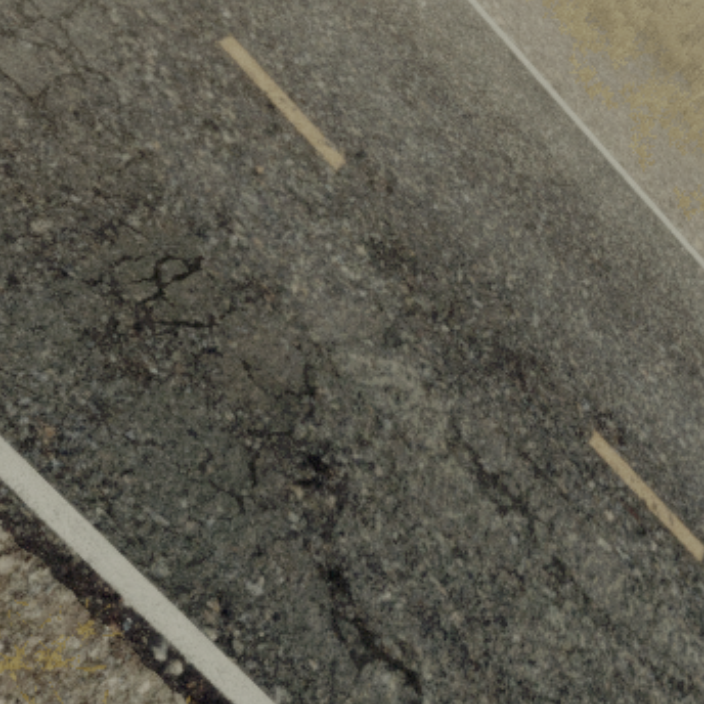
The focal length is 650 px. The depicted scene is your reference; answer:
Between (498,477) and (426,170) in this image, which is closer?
(498,477)

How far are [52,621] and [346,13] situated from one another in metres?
6.00

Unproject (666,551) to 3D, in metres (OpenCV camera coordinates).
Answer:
(2.95, 1.86, 6.33)

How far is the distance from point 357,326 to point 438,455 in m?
1.25

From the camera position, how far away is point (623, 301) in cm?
727

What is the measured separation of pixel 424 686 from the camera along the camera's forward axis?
4823 millimetres

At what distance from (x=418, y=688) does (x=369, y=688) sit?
15.6 inches

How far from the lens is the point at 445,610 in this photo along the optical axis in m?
5.07

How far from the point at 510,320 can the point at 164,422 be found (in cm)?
343

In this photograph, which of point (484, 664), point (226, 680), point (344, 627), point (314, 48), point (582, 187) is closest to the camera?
point (226, 680)

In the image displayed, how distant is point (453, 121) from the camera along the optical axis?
6.86m

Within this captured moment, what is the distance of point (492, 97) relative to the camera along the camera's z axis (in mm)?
7369

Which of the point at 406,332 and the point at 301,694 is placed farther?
the point at 406,332

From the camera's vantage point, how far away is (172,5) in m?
5.52

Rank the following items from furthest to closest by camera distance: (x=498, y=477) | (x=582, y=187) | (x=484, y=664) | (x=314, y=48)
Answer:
(x=582, y=187) → (x=314, y=48) → (x=498, y=477) → (x=484, y=664)

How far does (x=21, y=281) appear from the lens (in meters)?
4.30

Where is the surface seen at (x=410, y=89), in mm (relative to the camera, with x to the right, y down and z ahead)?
(597, -2731, 6682)

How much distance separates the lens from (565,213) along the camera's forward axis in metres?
7.31

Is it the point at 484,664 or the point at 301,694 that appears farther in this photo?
the point at 484,664

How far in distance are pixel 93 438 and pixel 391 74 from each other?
183 inches

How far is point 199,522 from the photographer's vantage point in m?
4.42

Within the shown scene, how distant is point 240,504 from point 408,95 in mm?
4442

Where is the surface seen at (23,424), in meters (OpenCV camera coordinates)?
(-2.07, 0.45, 4.09)
